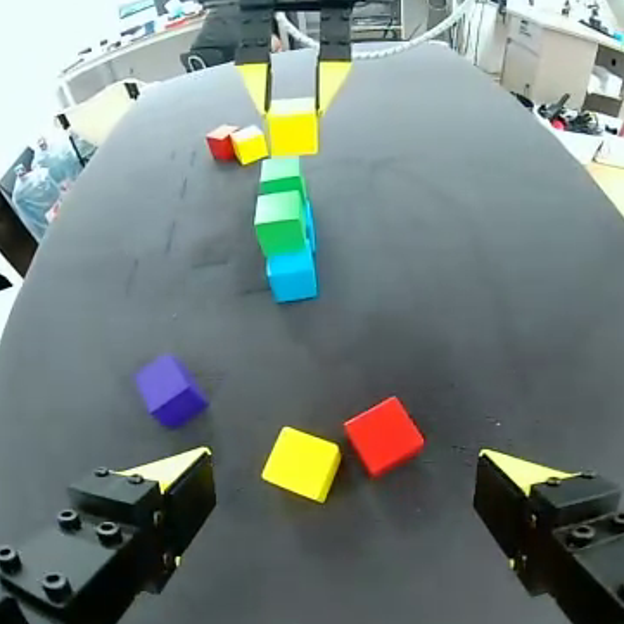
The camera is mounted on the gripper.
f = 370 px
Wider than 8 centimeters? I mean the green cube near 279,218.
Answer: No
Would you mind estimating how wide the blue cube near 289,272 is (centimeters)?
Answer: 3.3 centimeters
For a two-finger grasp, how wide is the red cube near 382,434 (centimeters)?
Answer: 3.2 centimeters
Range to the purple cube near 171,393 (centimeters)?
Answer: 19.5 centimeters
